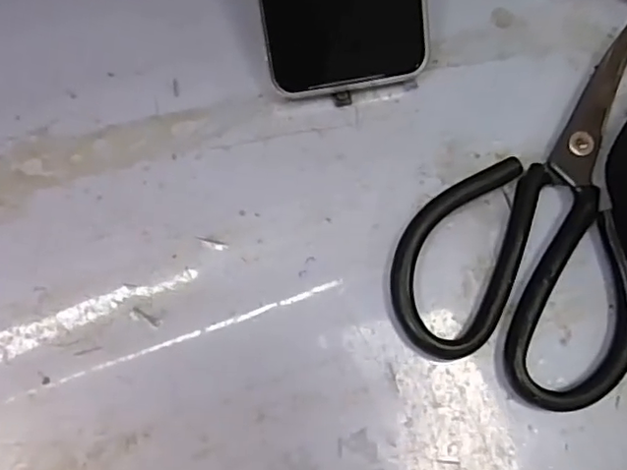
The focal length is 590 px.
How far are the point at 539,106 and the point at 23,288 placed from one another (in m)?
0.252

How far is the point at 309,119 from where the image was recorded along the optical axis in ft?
0.928

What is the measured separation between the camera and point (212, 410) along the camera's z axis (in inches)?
9.48

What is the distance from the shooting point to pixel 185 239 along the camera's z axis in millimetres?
262

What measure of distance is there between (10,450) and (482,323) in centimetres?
19.9

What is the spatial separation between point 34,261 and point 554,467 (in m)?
0.235

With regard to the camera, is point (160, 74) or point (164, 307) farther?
point (160, 74)

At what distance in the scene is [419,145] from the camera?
0.282 meters

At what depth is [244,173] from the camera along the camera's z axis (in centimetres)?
27.3

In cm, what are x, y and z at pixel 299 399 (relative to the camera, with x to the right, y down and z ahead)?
(-0.6, 6.9, 24.5)

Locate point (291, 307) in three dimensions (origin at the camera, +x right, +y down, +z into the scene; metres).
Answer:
(-0.010, 0.031, 0.254)

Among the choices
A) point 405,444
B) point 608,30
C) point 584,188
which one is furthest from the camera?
point 608,30

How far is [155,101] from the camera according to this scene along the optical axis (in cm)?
28.0

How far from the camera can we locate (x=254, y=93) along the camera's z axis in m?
0.286

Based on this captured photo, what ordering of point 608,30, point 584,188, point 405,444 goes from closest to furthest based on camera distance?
point 405,444, point 584,188, point 608,30

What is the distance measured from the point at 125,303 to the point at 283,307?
6.8 centimetres

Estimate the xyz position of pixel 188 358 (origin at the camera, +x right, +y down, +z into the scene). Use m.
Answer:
(-0.052, 0.052, 0.245)

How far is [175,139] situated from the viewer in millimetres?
276

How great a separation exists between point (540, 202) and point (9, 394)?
24.7cm

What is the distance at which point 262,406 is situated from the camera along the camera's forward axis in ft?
0.798

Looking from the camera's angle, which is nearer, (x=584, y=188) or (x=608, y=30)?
(x=584, y=188)

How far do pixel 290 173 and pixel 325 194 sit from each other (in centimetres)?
1.9

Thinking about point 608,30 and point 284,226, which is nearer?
point 284,226
